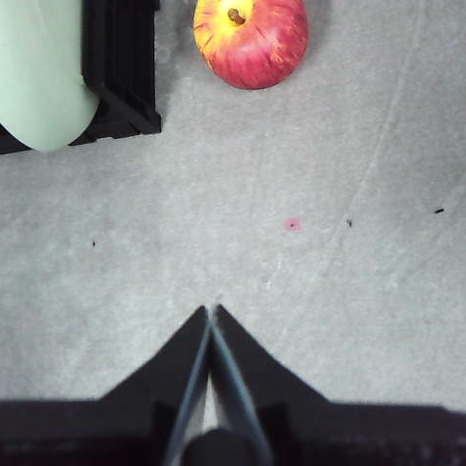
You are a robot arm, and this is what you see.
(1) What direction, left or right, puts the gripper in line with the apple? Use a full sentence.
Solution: In the photo, the apple is found to the right of the gripper.
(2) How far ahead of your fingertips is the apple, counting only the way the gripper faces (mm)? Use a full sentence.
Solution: Only counting the approach direction, the apple is forward of the fingertip plane by 172mm.
